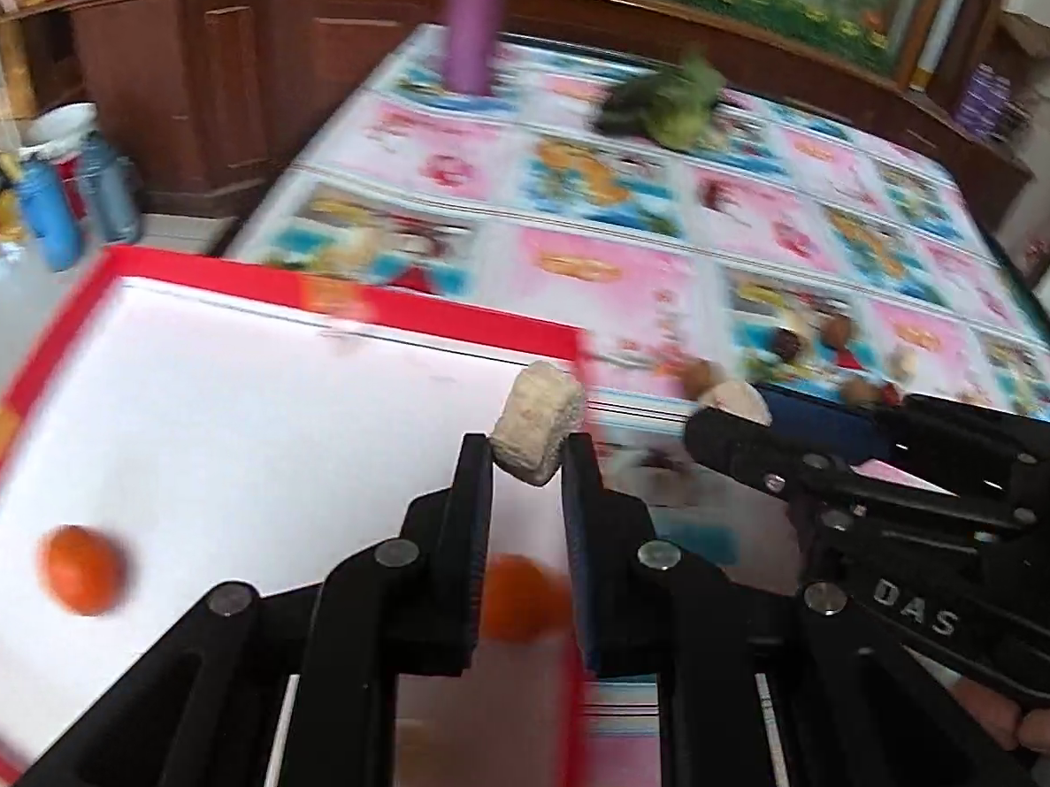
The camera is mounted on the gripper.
> Can you estimate how wide the beige chunk actually is?
For the beige chunk, the width is 1.6 centimeters.
> How long is it, the beige chunk?
Judging from the image, the beige chunk is about 2.6 centimeters long.
> What's the as-the-crow-flies distance from the red tray at (343, 308) to the beige chunk at (538, 427)?
distance from the red tray to the beige chunk is roughly 16.6 centimeters
